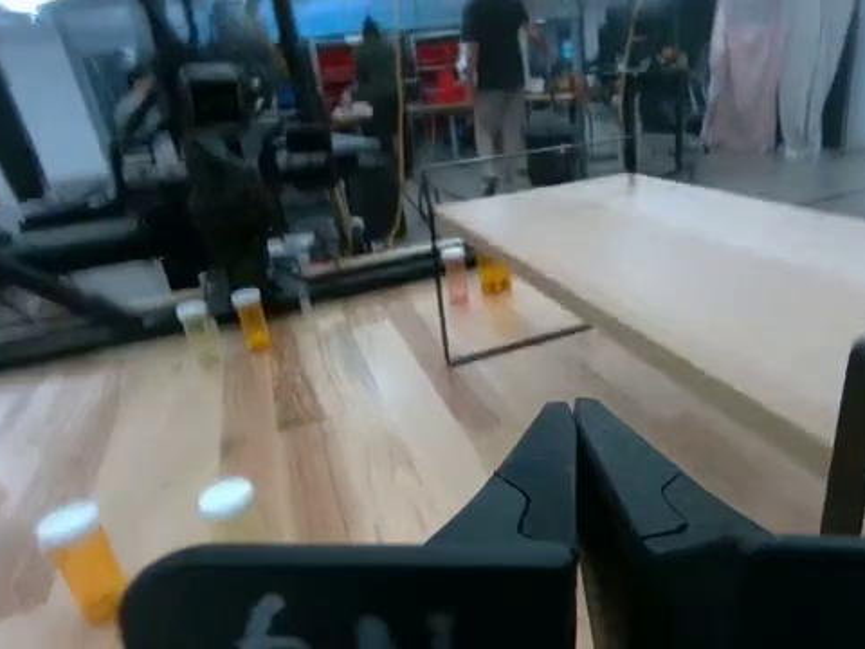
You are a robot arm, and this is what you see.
- Hey, is the bottle @ x=72, y=534 within 20in of your fingertips right now?
[A] Yes [B] No
- [A]
- Move the jaws to point at the black frame rail @ x=856, y=478: how far each way?
[A] left by 3.1in, up by 1.3in [B] left by 3.1in, down by 1.3in [C] right by 3.1in, up by 1.3in [D] right by 3.1in, down by 1.3in
- [D]
- Left or right: where is the white cap @ x=227, y=496 relative to the jaws?
[A] left [B] right
- [A]
- With 2in more along my pointing direction, would I still be short of the black frame rail @ x=856, y=478?
[A] Yes [B] No
- [B]
